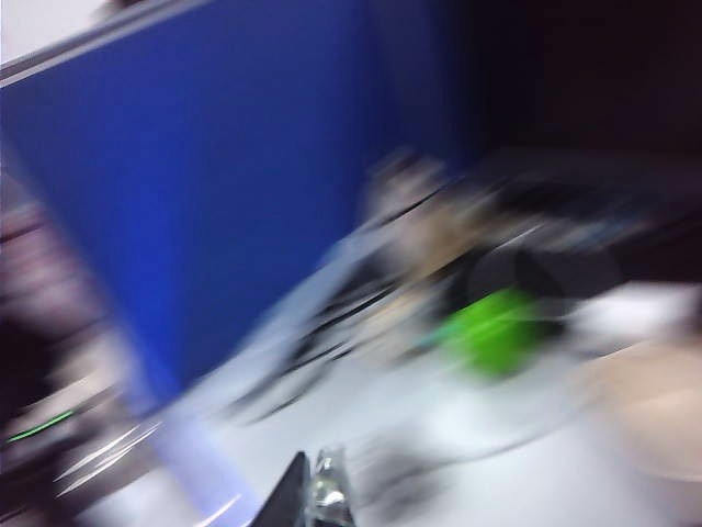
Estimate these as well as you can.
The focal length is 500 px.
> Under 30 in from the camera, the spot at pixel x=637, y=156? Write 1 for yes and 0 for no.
1
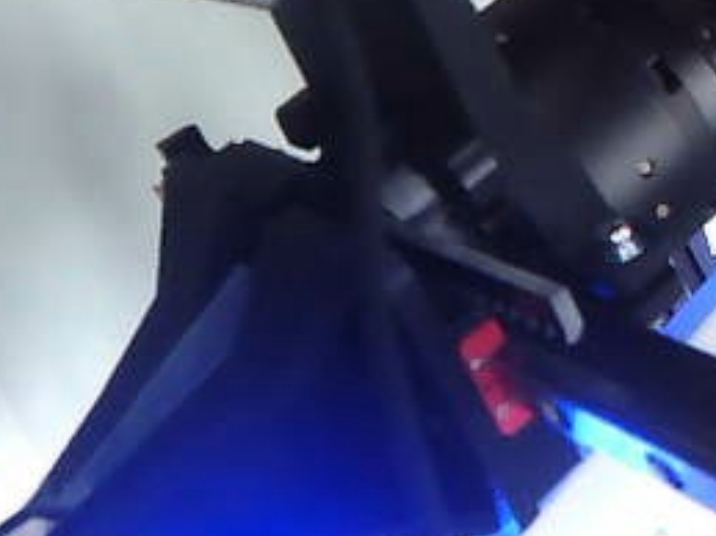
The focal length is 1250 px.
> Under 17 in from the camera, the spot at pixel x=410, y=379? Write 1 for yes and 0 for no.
1
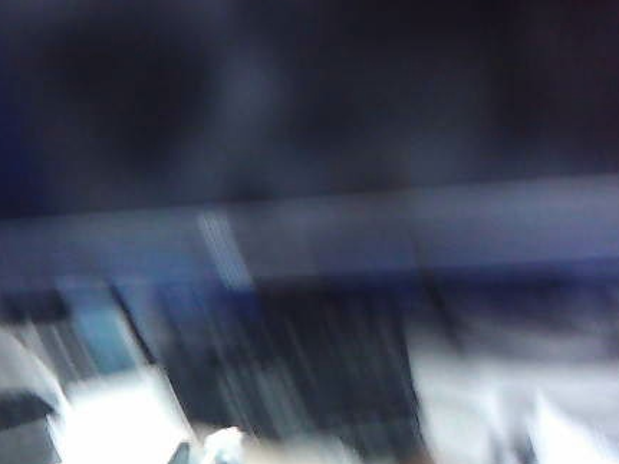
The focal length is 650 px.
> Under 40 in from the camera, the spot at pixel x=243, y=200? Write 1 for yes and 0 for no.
1
